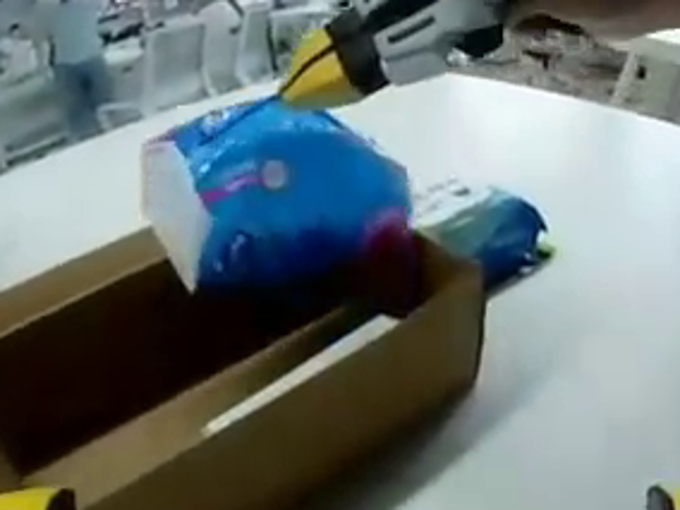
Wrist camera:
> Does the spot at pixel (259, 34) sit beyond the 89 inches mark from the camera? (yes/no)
yes
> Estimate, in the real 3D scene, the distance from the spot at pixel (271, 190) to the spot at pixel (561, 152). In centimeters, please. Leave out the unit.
51.5
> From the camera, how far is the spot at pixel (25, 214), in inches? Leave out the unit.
26.8
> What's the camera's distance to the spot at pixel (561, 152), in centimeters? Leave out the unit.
63.3
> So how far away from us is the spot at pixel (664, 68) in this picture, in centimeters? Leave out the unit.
189.1
